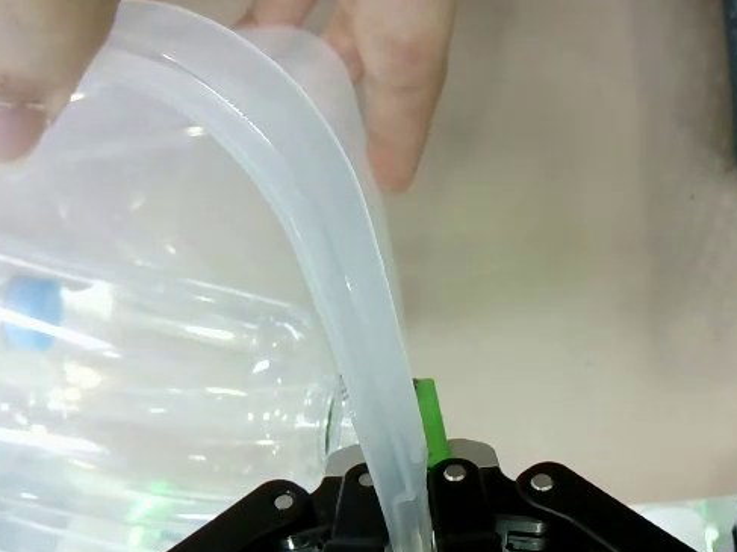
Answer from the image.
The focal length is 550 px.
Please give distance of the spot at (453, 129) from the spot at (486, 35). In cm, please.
5.0 cm.
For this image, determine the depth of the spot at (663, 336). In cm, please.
30.4 cm.
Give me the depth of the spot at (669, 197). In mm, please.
258 mm.
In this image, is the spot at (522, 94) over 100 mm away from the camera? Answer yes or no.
Yes.
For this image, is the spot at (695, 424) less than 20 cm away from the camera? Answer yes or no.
No.
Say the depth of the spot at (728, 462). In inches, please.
13.8 in.
